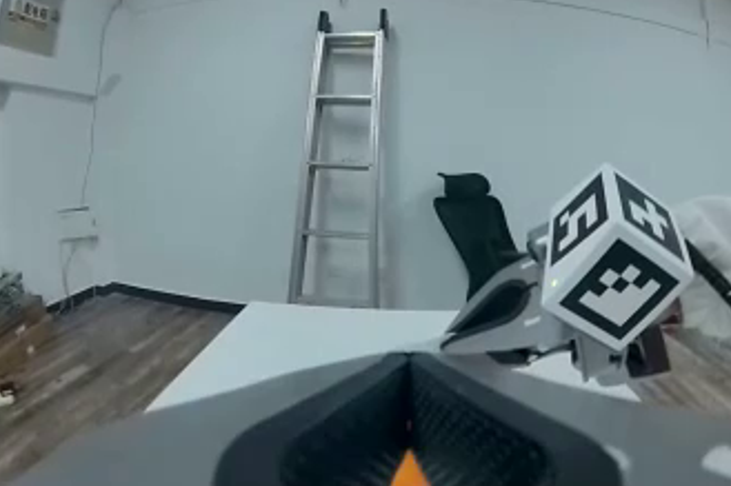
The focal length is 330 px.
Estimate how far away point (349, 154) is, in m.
1.782
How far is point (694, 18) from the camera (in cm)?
167.0
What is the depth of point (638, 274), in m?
0.150
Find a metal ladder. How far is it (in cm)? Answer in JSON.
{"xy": [343, 165], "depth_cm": 162.5}
